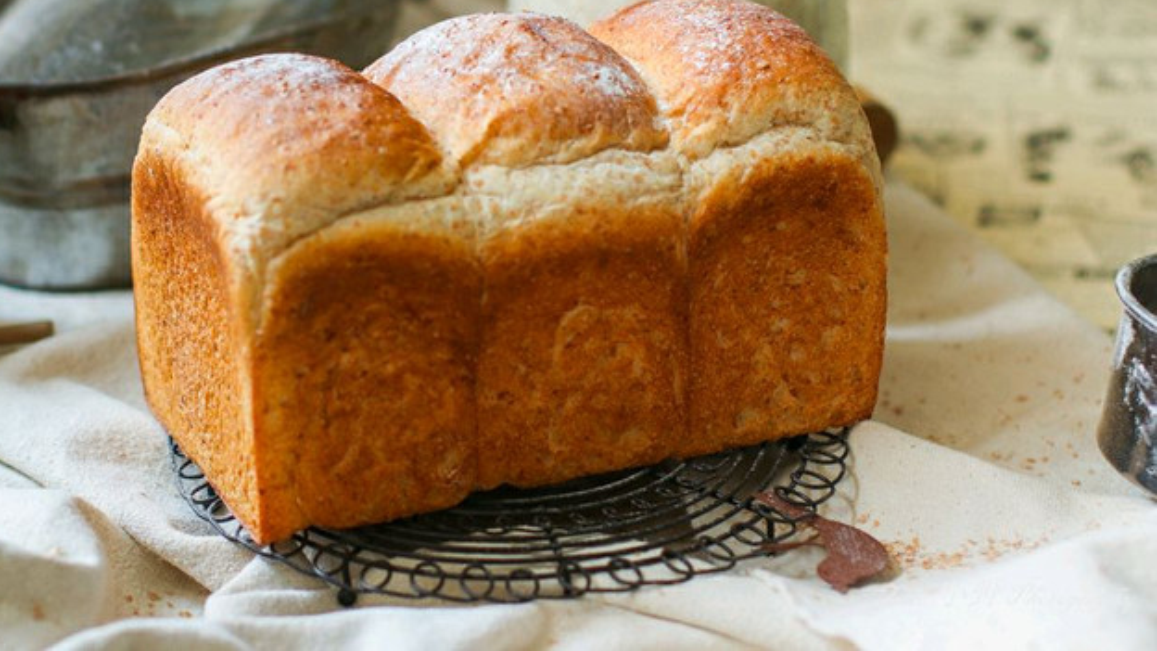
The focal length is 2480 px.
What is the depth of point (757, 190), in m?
0.66
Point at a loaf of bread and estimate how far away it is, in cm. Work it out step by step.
Position in the image: (507, 256)
Edge pixels: (139, 318), (879, 201)
Apparent size = √((879 − 139)² + (318 − 201)²) = 749 px
Actual size ≈ 19.8 cm
Depth = focal length × actual size / apparent size = 2480 × 19.8 / 749 = 65.6 cm
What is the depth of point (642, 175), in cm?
65.3
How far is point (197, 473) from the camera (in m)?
0.69
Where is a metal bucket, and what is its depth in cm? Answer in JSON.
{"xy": [84, 128], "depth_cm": 77.8}
